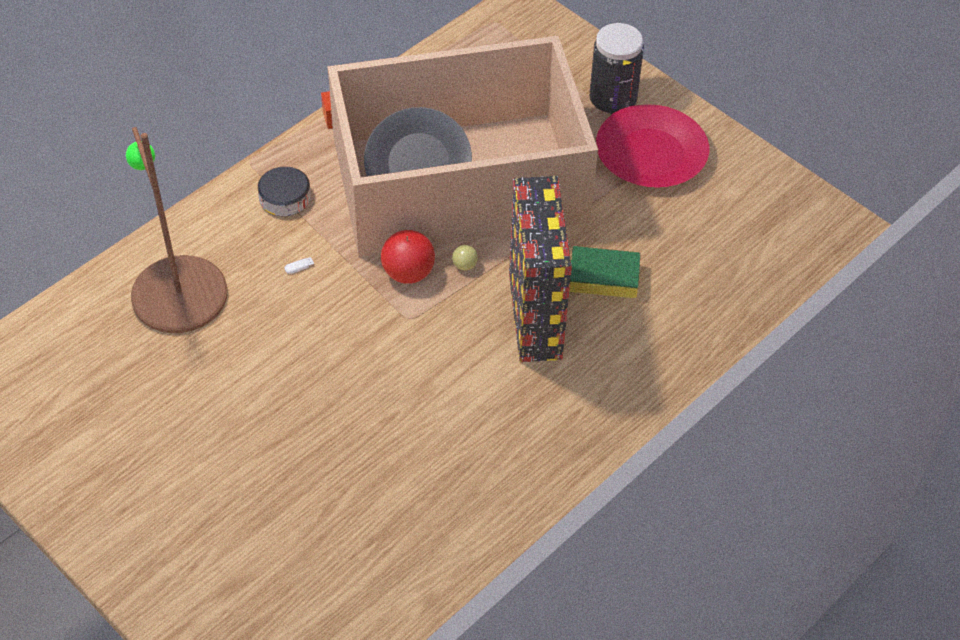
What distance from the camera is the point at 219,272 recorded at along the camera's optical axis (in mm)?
2467

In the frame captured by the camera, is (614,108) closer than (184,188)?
Yes

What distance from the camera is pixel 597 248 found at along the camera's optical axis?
248.5cm

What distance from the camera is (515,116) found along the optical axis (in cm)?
268.5

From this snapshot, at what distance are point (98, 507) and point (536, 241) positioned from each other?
28.52 inches

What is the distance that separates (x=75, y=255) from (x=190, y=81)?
58.8 centimetres

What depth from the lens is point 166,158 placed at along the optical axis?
12.160ft

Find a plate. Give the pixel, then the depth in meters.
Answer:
[652,145], 2.657 meters

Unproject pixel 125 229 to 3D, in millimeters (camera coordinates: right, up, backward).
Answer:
(-804, 205, -3573)

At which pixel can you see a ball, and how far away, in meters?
(465, 257), 2.463 meters

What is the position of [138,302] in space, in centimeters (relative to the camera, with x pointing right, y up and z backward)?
(-52.6, 2.7, -242.9)

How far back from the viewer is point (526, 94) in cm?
264.9

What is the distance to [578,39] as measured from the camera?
2.819 m

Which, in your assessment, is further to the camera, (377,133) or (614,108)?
(614,108)

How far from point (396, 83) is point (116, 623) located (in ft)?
3.205

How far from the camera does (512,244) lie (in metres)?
2.391

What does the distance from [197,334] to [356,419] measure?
0.963 ft

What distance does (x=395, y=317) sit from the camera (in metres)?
2.437

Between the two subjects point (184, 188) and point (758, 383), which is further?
point (184, 188)
